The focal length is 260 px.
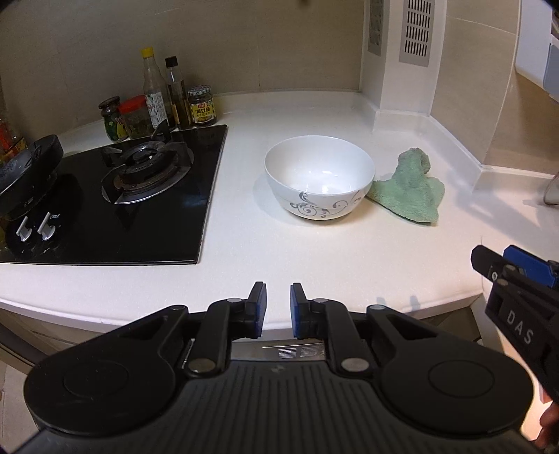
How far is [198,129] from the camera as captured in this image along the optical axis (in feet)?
1.943

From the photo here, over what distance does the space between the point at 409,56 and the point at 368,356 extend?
2.029 feet

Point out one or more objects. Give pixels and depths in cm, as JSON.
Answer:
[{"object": "white bowl", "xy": [320, 176], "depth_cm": 41.4}, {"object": "white counter", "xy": [314, 257], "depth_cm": 32.7}, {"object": "black gas hob", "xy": [115, 196], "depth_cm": 39.7}, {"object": "crumpled green cloth", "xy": [410, 190], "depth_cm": 35.5}]

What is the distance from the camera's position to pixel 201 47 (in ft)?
1.720

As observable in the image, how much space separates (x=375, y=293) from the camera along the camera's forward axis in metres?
0.288

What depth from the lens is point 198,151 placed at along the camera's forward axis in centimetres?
51.6

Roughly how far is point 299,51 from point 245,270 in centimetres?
56.3

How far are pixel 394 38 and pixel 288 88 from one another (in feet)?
1.033

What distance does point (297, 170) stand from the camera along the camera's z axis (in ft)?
1.364

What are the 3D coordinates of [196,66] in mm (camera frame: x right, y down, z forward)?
(-219, -422, 562)

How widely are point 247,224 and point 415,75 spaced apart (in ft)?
1.666

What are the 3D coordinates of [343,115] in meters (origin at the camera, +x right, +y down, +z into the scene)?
(0.167, -0.301, 0.636)

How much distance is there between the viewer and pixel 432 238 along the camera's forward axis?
340 mm

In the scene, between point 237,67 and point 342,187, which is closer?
point 342,187

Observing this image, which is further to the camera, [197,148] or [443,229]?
[197,148]

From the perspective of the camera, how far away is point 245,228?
0.364 metres

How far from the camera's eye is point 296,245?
13.44 inches

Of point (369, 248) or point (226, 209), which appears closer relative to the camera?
point (369, 248)
